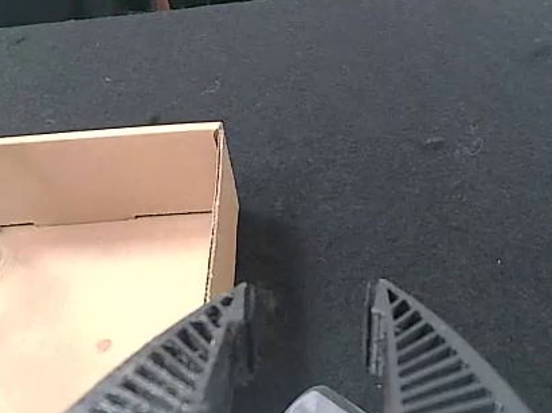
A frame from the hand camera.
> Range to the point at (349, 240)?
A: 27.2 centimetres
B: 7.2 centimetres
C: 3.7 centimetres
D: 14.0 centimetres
A: 27.2 centimetres
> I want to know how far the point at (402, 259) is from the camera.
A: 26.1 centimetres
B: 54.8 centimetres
A: 26.1 centimetres
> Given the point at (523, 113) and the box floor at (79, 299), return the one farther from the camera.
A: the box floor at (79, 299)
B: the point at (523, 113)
B: the point at (523, 113)
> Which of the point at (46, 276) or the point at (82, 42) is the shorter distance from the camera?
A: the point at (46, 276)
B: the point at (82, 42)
A: the point at (46, 276)
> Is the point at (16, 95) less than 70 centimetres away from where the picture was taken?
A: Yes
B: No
A: Yes
